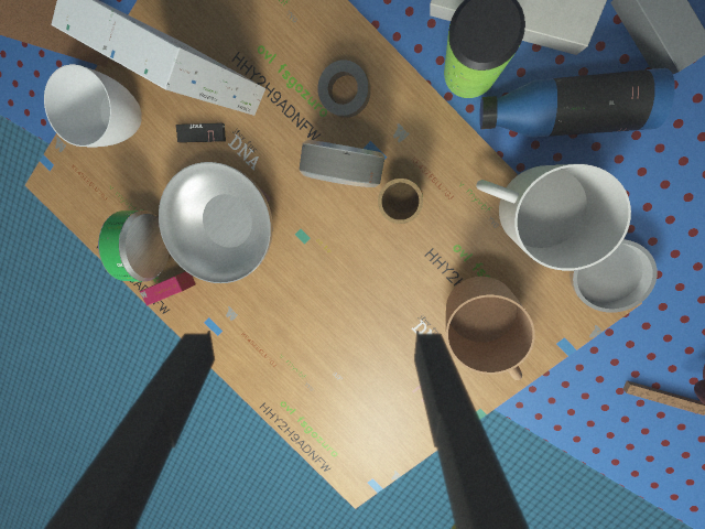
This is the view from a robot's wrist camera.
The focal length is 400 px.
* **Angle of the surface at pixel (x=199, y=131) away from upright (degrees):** 90
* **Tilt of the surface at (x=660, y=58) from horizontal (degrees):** 90
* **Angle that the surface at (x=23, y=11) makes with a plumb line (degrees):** 0
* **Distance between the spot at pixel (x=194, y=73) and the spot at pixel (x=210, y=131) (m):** 0.146
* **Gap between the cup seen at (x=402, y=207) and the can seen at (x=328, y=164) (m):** 0.005
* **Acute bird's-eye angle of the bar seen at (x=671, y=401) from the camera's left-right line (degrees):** 13
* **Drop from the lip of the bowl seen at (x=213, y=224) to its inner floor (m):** 0.033
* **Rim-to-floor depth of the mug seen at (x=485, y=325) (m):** 0.068
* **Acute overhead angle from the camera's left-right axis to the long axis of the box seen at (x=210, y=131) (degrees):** 0
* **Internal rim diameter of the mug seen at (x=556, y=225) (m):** 0.086
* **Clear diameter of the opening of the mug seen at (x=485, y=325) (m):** 0.079
